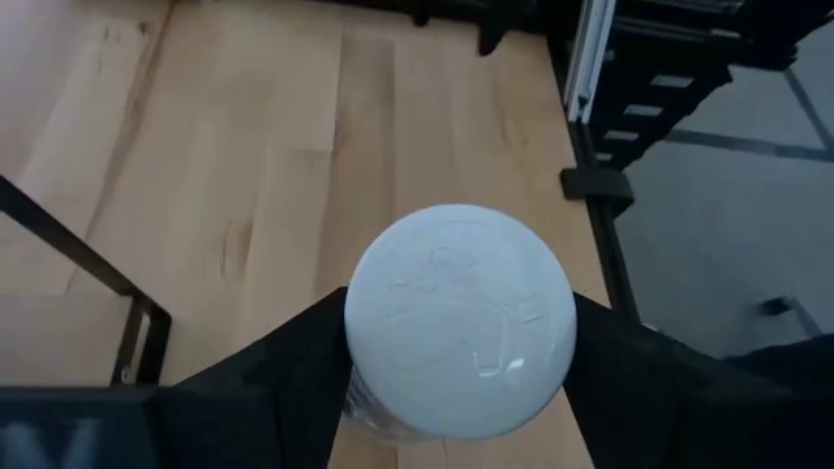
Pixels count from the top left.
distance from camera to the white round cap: 8.7 cm
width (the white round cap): 4.8 cm
